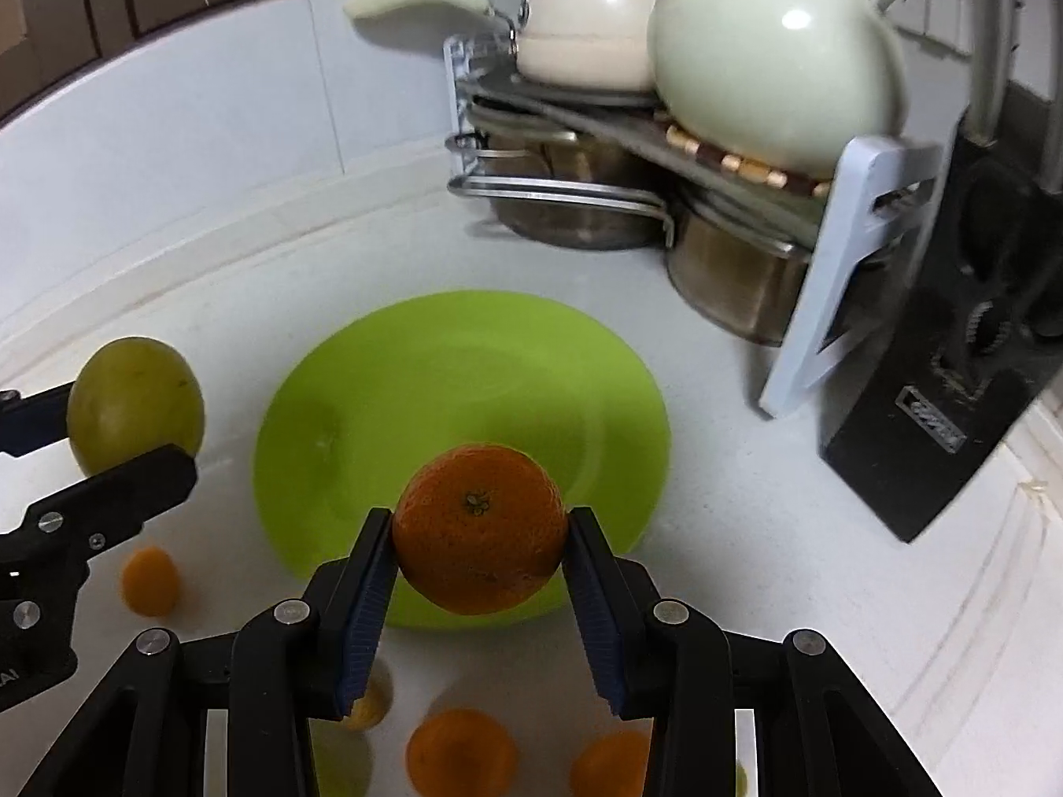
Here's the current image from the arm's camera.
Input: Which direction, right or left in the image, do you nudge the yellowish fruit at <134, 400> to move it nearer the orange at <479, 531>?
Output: Right.
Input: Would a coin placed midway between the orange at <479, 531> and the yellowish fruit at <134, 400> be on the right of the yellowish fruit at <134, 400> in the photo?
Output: Yes.
